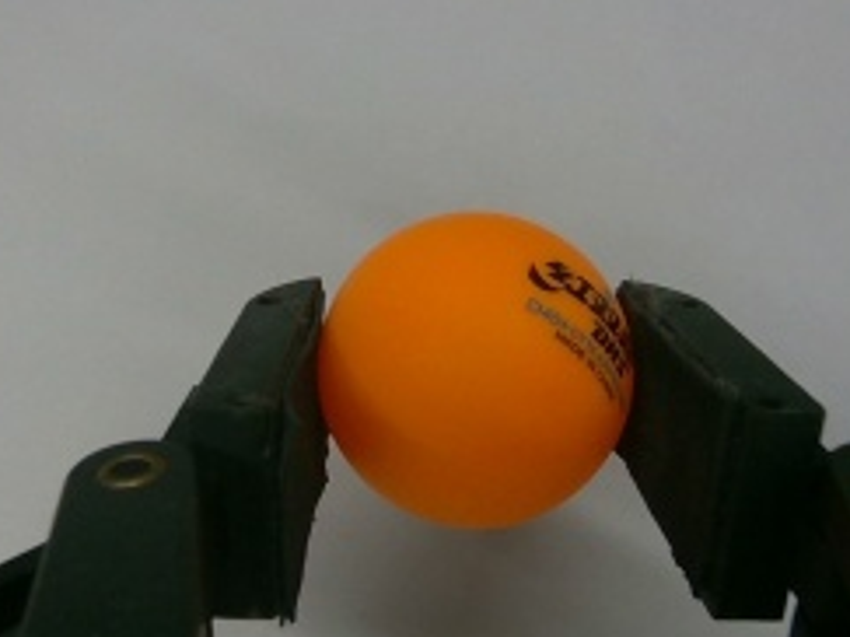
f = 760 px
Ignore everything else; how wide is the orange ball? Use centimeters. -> 3.6
